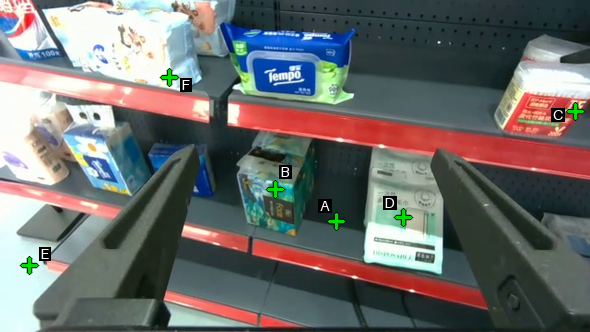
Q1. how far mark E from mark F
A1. 115.3 centimetres

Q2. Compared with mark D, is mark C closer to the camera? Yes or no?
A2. yes

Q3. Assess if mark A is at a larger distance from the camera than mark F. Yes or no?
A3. yes

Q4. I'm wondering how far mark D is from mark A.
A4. 16.6 centimetres

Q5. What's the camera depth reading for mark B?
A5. 64.4 centimetres

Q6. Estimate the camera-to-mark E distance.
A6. 113.9 centimetres

